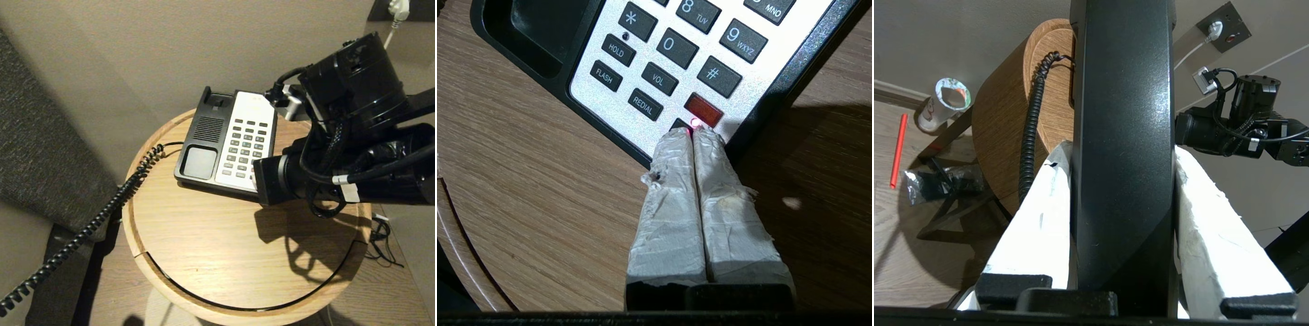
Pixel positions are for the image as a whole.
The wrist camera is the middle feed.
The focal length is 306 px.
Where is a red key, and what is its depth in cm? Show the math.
Position in the image: (704, 109)
Edges: (688, 99), (719, 121)
Size in pixels = sqrt((719 - 688)^2 + (121 - 99)^2) = 38 px
Physical size ≈ 1.4 cm
Distance = focal length * physical size / size in pixels = 306 * 1.4 / 38 = 11.3 cm
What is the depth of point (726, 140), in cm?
11.3
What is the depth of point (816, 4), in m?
0.092
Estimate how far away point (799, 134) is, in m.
0.127
